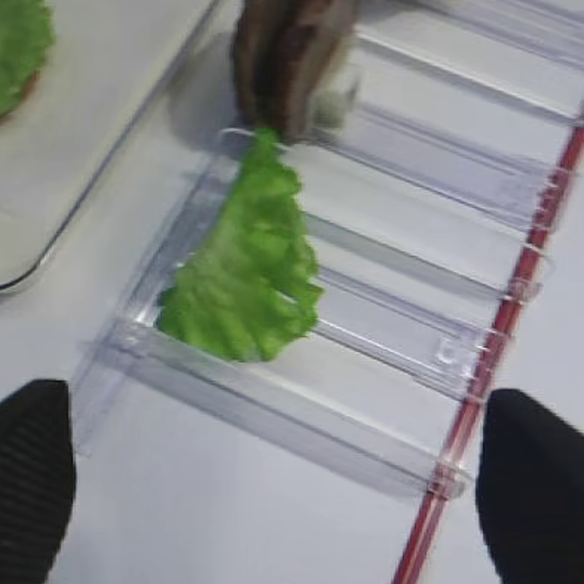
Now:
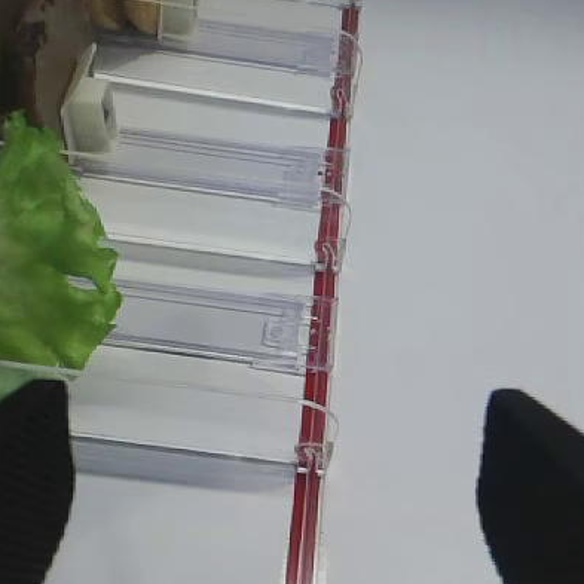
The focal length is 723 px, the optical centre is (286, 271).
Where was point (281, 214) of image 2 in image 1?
[488, 230]
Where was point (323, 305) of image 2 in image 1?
[498, 339]
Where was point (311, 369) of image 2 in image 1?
[468, 397]
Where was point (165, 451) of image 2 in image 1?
[323, 434]
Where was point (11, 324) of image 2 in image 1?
[226, 306]
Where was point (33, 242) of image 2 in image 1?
[258, 258]
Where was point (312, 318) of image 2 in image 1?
[484, 349]
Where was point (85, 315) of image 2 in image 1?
[284, 324]
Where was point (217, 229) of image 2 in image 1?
[422, 232]
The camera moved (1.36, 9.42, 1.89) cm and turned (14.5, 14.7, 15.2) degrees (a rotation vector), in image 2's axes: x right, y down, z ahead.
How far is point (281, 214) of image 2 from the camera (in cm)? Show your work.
Same point in image 1: (488, 230)
Lens distortion: small
Without the rotation = (488, 230) rotated by (-14.5, -14.7, -15.2) degrees = (307, 385)
Disparity in y = 385 - 214 = 171 px
Pixels from centre = 385 - 271 = 114 px
Depth = (focal length · move down - pixels from centre · move ahead) / disparity = (723 · 9.42 - 114 · 1.89) / 171 = (6810.66 - 215.46) / 171 = 6595.2 / 171 = 38.6 cm
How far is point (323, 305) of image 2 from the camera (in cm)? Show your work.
Same point in image 1: (498, 339)
Lens distortion: small
Without the rotation = (498, 339) rotated by (-14.5, -14.7, -15.2) degrees = (348, 488)
Disparity in y = 488 - 305 = 183 px
Pixels from centre = 488 - 271 = 217 px
Depth = (focal length · move down - pixels from centre · move ahead) / disparity = (723 · 9.42 - 217 · 1.89) / 183 = (6810.66 - 410.13) / 183 = 6400.53 / 183 = 35.0 cm
